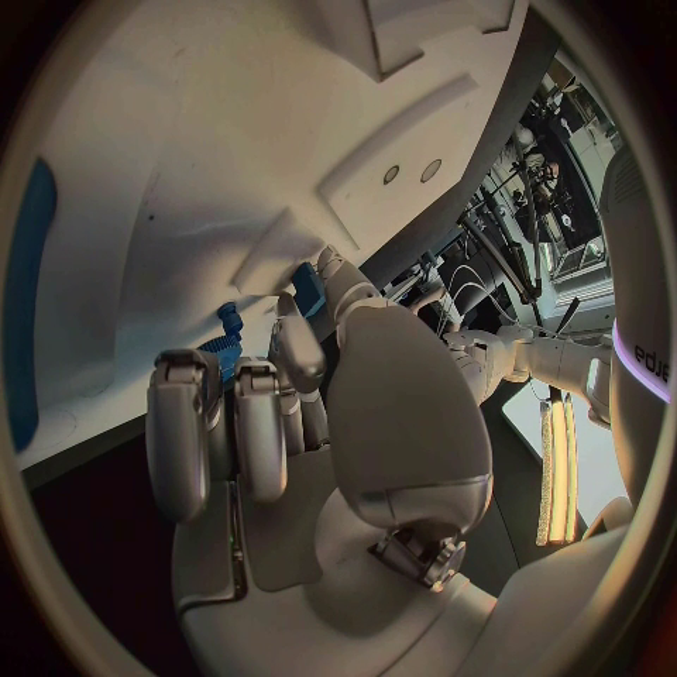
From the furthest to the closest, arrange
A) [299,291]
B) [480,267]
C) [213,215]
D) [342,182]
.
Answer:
1. [480,267]
2. [299,291]
3. [342,182]
4. [213,215]

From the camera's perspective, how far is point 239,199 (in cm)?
6.2

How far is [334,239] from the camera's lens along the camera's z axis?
14.0 centimetres

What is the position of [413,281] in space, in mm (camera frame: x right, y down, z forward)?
(650, -366, 1426)

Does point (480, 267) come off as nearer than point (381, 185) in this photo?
No

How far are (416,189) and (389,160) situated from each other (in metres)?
0.07

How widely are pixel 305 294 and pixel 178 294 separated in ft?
0.25

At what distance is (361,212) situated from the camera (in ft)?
0.39

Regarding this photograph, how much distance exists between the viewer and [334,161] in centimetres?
7.7

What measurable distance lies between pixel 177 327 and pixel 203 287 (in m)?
0.03

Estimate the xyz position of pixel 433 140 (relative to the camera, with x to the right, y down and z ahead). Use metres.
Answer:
(0.063, -0.099, 0.084)

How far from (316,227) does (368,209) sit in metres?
0.04

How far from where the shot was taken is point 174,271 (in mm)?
65

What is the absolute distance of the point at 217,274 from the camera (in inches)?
3.48

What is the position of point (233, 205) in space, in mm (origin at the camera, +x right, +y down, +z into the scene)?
(-40, -42, 63)

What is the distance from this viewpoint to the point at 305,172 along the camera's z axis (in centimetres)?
7.3

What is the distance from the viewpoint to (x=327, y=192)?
0.290 ft

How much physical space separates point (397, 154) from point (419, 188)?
0.07 m

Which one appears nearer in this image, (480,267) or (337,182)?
(337,182)

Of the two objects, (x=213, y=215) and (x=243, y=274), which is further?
(x=243, y=274)

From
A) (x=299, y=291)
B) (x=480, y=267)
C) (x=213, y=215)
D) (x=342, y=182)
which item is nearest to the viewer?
(x=213, y=215)

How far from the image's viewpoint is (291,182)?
74 millimetres

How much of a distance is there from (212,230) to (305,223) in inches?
1.98
